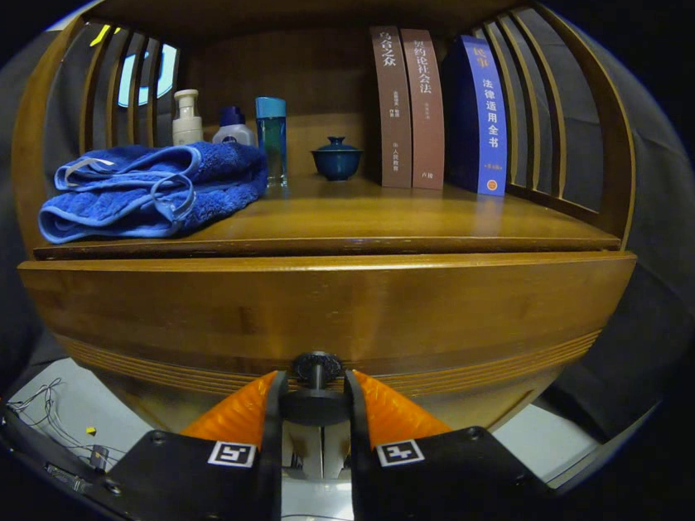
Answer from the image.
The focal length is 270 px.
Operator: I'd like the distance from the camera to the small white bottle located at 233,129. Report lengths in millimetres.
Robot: about 306 millimetres
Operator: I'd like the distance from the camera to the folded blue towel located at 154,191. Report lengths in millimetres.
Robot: about 128 millimetres
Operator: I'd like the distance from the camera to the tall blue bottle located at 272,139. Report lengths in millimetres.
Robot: about 306 millimetres
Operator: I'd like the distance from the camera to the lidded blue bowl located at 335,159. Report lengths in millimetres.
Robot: about 328 millimetres
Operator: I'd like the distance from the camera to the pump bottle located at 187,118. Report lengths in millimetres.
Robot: about 273 millimetres
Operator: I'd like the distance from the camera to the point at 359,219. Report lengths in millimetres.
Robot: about 169 millimetres
